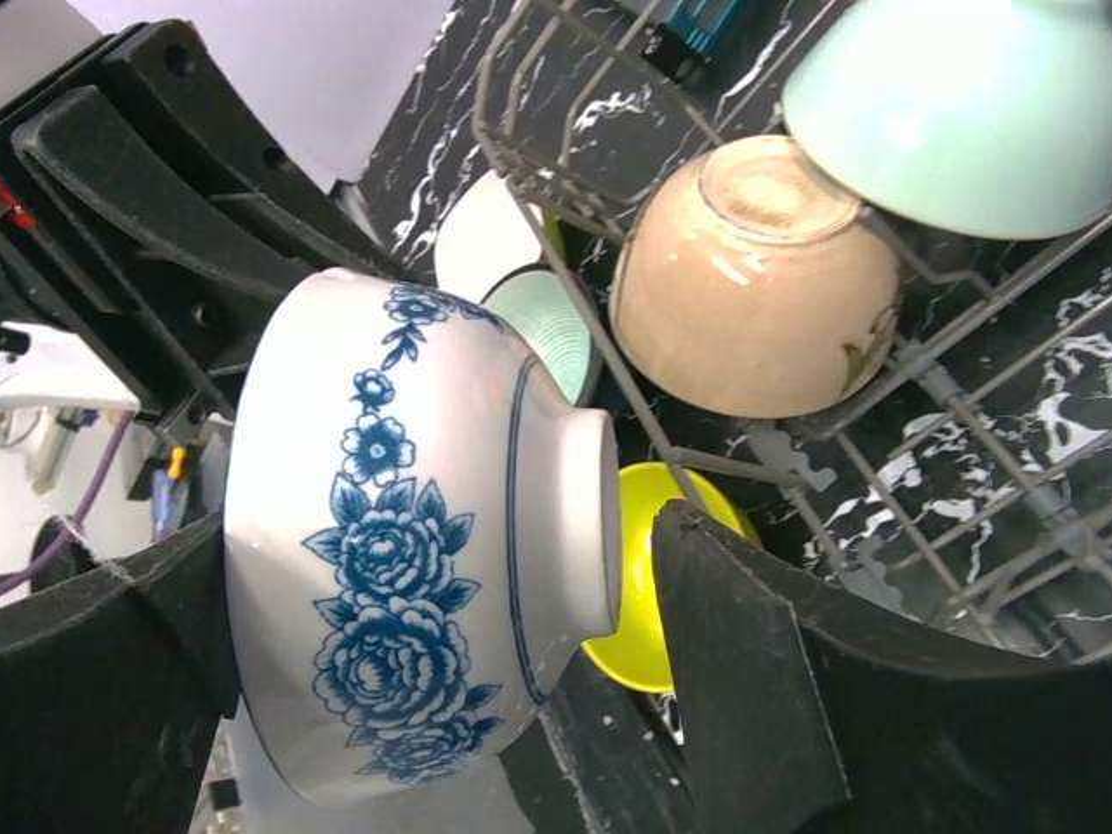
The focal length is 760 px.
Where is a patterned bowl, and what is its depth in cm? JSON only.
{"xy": [423, 490], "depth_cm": 12.3}
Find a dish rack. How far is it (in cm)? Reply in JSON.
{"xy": [1072, 534], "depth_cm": 25.7}
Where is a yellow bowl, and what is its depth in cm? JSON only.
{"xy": [633, 659], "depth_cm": 39.3}
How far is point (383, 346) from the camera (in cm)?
13.4
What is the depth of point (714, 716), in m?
0.106
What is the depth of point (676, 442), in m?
0.439
